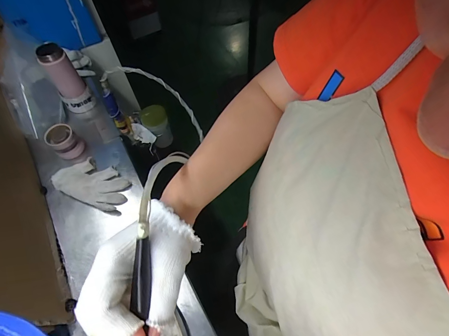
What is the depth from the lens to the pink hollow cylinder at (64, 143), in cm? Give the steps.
Opposite edges: (50, 127), (79, 156)
Real size parallel to the image plane ≈ 10.2 cm
Size in the image = √((79 - 50)² + (156 - 127)²) = 41 px
Focal length ≈ 280 px
Distance from the camera = focal length · real size / size in the image = 280 · 10.2 / 41 = 69.7 cm
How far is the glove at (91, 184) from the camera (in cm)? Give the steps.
Opposite edges: (59, 170), (127, 201)
Real size parallel to the image plane ≈ 17.6 cm
Size in the image = √((127 - 59)² + (201 - 170)²) = 75 px
Distance from the camera = focal length · real size / size in the image = 280 · 17.6 / 75 = 65.7 cm
